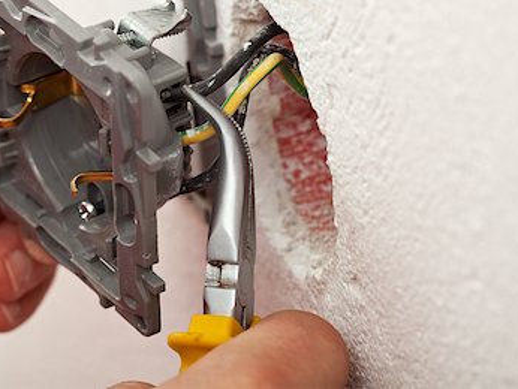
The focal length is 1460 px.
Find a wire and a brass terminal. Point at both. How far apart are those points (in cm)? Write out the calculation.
Wire: at (244, 93), depth ≈ 28.6 cm
Brass terminal: at (41, 96), depth ≈ 31.8 cm
Offset in the image plane ≈ 4.4 cm
Depth offset = 31.8 − 28.6 = 3.2 cm
Distance = √(offset in the image plane² + depth offset²) = √(4.4² + 3.2²) = 5.4 cm
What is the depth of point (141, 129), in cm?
26.3
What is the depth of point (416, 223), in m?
0.25
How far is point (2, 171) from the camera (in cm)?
33.2
